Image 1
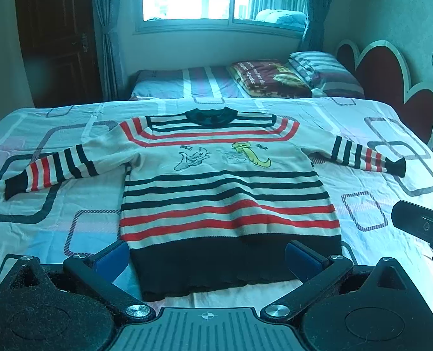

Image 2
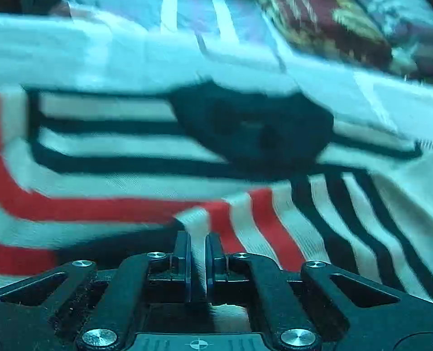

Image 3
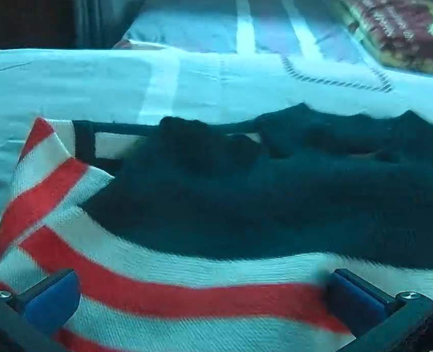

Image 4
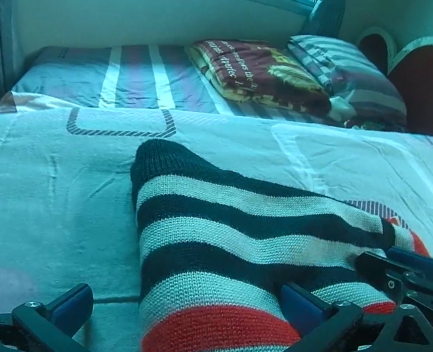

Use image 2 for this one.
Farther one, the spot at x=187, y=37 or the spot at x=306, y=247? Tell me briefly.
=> I think the spot at x=187, y=37.
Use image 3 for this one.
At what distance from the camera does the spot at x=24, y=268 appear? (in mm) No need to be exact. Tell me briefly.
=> The depth is 146 millimeters.
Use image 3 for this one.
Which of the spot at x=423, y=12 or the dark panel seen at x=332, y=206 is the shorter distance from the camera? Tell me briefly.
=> It looks like the dark panel seen at x=332, y=206 is nearer.
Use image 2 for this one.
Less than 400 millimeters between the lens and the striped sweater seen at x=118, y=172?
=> yep
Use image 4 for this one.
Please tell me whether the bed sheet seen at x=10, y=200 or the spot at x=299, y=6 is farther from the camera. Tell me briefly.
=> The spot at x=299, y=6 sits farther back.
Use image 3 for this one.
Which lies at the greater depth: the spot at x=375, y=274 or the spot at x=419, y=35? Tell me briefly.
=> That's the spot at x=419, y=35.
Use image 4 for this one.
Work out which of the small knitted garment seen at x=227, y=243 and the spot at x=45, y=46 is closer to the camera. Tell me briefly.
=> Should be the small knitted garment seen at x=227, y=243.
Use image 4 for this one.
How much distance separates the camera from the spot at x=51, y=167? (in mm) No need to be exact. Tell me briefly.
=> I'd say 211 millimeters.
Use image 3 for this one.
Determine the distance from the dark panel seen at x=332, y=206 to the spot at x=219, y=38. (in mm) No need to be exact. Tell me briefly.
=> ~1060 millimeters
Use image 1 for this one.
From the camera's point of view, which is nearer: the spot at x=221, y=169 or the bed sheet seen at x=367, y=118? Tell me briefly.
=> I'd say the spot at x=221, y=169.
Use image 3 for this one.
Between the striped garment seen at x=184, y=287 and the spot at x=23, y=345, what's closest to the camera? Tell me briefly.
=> Should be the spot at x=23, y=345.
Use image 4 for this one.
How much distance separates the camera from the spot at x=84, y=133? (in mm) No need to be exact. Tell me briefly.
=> Its depth is about 251 millimeters.
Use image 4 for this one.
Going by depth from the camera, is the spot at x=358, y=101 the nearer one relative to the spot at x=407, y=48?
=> yep
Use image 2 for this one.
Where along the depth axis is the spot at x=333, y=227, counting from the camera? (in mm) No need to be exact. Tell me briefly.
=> 226 millimeters or so.
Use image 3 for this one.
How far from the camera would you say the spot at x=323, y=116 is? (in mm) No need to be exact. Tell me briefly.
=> Roughly 279 millimeters from the viewpoint.
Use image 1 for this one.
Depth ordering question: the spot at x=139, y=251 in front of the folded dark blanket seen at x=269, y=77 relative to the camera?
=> yep
